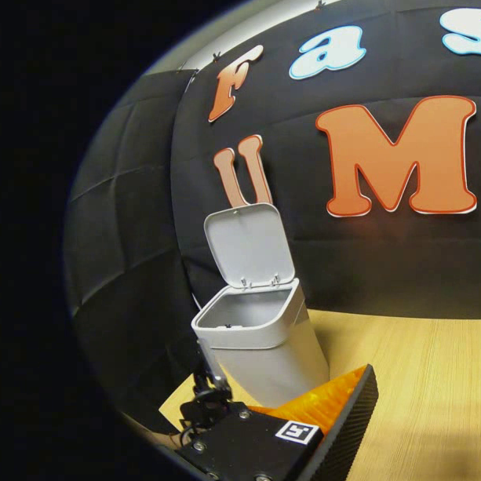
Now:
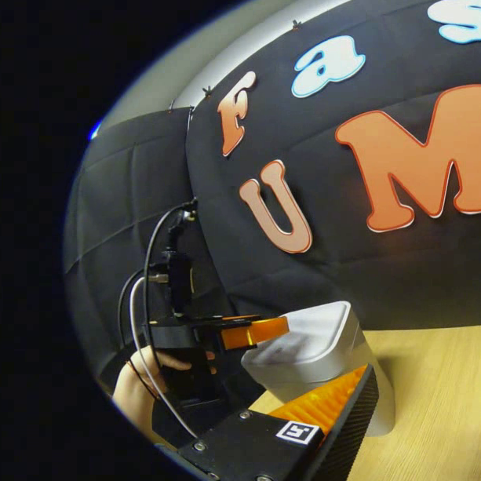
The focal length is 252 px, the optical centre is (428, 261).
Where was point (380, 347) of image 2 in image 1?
[321, 326]
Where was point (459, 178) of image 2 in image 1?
[418, 179]
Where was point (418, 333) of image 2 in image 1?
[356, 318]
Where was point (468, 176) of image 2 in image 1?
[427, 179]
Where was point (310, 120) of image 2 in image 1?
[297, 102]
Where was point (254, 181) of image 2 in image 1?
[230, 150]
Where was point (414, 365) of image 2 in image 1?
[351, 347]
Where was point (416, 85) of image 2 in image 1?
[402, 86]
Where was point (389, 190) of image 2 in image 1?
[353, 180]
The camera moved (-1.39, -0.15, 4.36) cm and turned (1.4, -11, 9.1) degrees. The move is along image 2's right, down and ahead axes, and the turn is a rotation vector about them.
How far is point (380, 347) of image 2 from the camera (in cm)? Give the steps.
Same point in image 1: (321, 326)
Lens distortion: too large to triangulate
Depth by eye ≈ 69.6 cm
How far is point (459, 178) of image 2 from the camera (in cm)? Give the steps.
Same point in image 1: (418, 179)
Lens distortion: too large to triangulate
Depth by eye ≈ 47.7 cm
